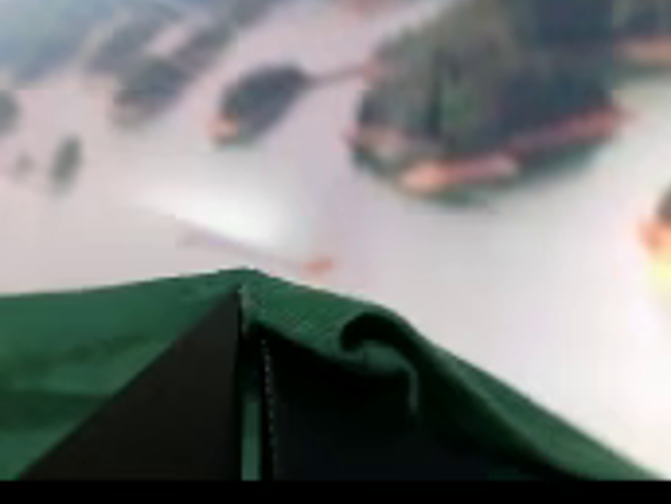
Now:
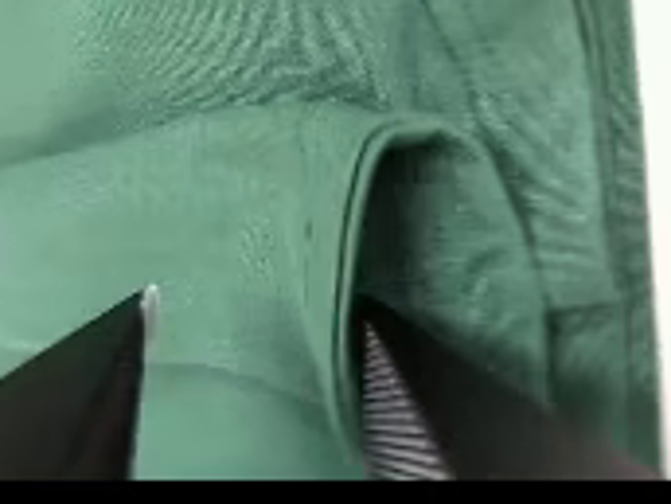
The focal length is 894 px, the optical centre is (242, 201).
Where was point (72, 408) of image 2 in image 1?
on the gripper
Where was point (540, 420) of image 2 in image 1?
on the gripper
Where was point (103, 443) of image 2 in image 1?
on the gripper
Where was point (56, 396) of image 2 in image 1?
on the gripper
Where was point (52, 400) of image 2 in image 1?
on the gripper
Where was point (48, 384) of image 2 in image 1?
on the gripper
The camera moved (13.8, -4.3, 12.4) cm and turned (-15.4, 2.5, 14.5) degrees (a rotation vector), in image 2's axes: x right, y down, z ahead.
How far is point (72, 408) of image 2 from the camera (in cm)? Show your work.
Match in image 1: it moves with the camera, so can't triangulate
Depth ≈ 14.4 cm
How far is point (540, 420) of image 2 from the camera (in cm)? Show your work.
Match in image 1: it moves with the camera, so can't triangulate
Depth ≈ 13.8 cm
